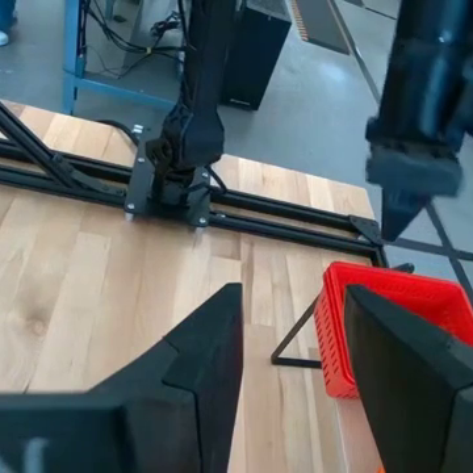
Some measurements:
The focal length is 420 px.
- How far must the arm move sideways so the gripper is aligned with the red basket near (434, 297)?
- 17.8 cm right
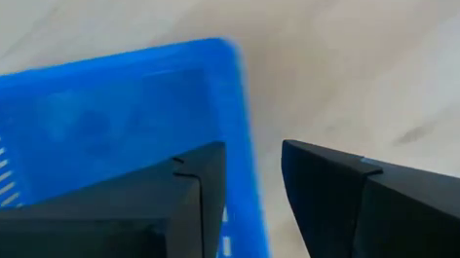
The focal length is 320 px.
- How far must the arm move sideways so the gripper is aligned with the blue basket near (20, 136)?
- 12.8 cm left
